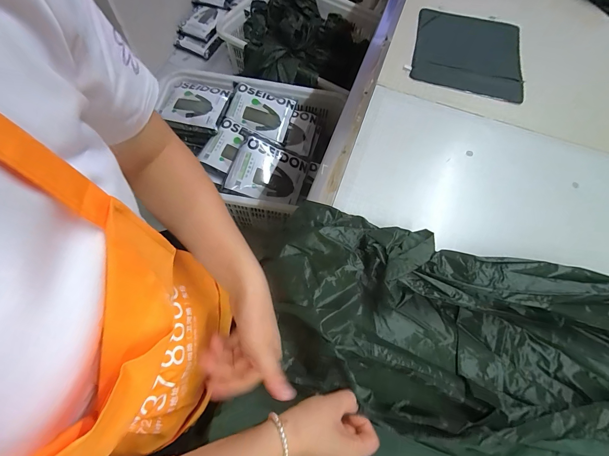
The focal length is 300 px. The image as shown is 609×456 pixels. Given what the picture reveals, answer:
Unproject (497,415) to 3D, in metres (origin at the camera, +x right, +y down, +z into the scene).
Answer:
(0.264, 0.257, 0.414)

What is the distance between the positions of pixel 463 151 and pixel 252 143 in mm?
702

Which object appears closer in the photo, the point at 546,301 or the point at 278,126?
the point at 546,301

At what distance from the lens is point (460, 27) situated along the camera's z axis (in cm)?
84.0

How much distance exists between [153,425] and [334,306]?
0.256 metres

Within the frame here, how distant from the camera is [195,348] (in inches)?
14.22

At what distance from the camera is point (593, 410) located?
415mm

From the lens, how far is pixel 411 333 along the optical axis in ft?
1.536

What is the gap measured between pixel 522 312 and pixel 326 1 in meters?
1.712

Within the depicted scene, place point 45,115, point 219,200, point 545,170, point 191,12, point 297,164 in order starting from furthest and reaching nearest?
point 191,12
point 297,164
point 545,170
point 219,200
point 45,115

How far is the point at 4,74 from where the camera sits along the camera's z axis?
14.2 cm

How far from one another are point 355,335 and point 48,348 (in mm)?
341

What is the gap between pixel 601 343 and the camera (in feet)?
1.498

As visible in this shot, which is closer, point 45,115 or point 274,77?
point 45,115

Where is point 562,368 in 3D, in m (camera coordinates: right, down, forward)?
(0.381, 0.208, 0.446)

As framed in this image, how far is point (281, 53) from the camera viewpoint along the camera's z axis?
1.310 m

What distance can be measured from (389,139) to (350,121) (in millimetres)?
92

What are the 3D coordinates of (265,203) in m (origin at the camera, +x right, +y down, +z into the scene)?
(-0.134, -0.086, 1.043)

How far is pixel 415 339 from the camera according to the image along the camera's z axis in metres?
0.464

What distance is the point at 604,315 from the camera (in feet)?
1.445

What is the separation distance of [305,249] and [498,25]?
2.947ft

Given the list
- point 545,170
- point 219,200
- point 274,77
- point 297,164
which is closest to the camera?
point 219,200

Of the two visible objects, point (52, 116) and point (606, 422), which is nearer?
point (52, 116)
